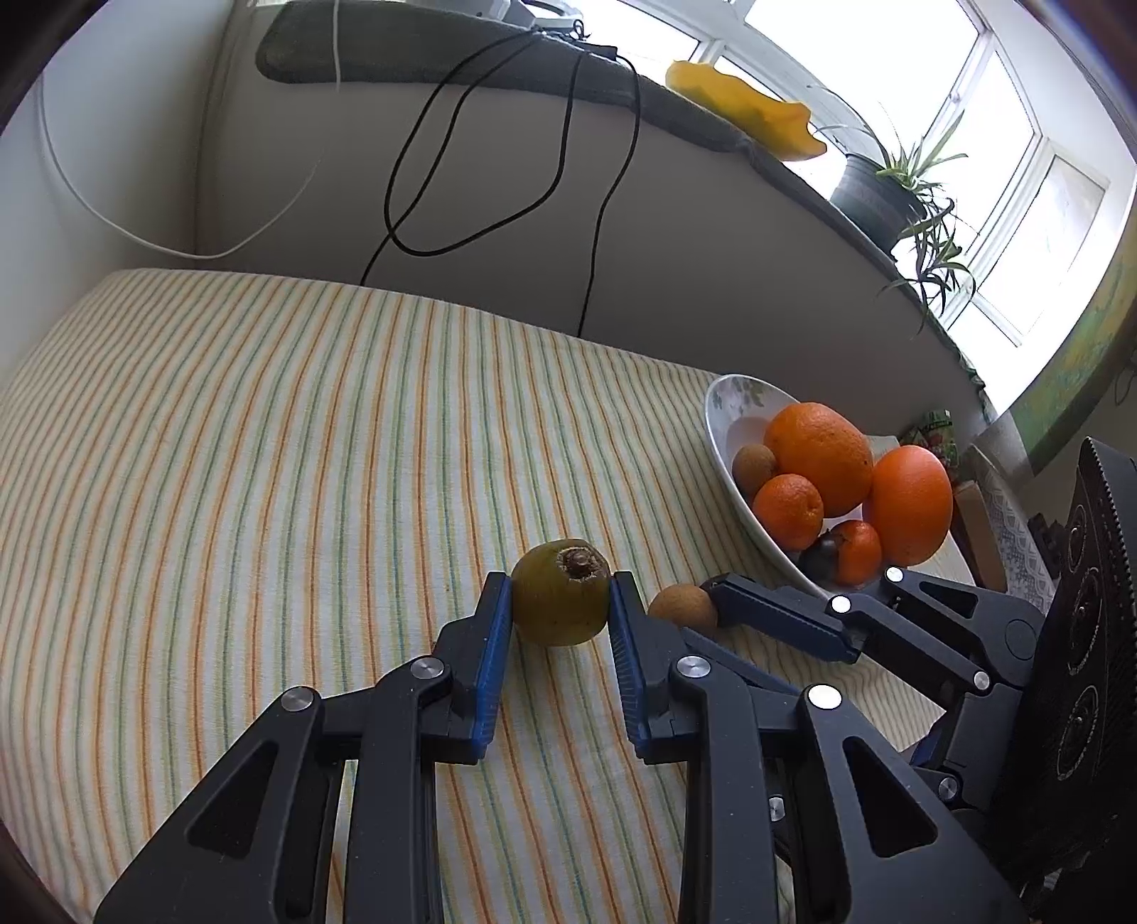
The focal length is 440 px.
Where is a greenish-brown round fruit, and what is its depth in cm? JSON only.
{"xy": [562, 601], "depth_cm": 11.2}
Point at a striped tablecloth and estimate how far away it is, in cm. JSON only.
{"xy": [285, 455], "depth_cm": 14.0}
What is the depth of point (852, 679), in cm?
17.3
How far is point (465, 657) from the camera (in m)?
0.082
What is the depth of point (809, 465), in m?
0.207
